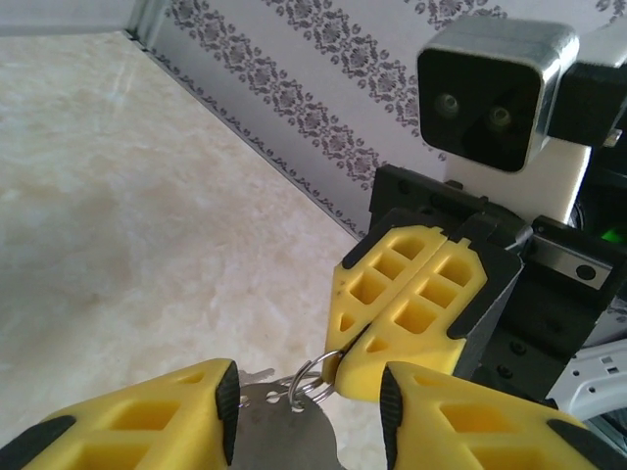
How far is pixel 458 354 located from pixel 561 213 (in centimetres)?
7.5

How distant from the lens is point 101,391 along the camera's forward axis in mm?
305

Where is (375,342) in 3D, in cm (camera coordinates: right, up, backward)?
(2.1, -3.2, -12.0)

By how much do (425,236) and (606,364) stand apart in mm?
360

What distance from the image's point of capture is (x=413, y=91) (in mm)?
607

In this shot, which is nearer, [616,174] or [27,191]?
[616,174]

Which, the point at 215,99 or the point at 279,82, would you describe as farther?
the point at 215,99

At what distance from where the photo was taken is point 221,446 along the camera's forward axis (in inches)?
3.10

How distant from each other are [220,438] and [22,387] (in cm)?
28.3

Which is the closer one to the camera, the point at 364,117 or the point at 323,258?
the point at 323,258

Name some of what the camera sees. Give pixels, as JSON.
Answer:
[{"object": "small wire split ring", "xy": [303, 375]}]

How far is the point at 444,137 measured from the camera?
0.14 meters

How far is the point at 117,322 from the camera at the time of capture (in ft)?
1.13

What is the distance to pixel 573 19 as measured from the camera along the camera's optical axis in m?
0.50

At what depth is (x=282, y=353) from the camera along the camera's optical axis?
426 millimetres

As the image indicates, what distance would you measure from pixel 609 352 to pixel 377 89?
47.1 cm

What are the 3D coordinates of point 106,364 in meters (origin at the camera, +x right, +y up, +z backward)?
(-0.167, -0.105, -0.318)

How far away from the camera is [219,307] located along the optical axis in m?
0.42
